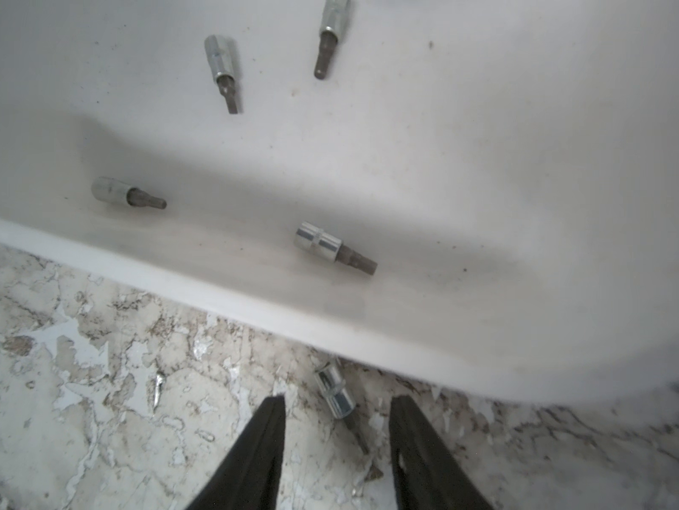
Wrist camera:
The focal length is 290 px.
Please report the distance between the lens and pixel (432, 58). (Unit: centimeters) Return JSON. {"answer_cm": 12.2}
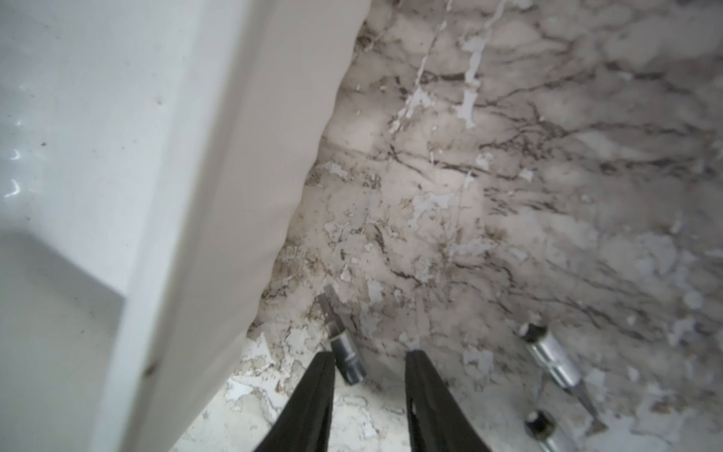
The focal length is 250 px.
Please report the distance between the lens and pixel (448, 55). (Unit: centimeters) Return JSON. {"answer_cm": 8.2}
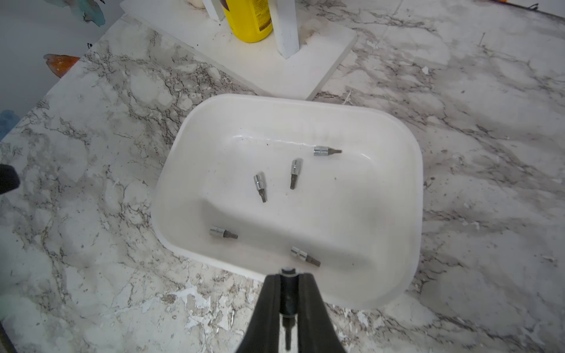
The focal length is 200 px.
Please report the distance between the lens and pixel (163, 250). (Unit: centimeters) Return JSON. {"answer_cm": 24.8}
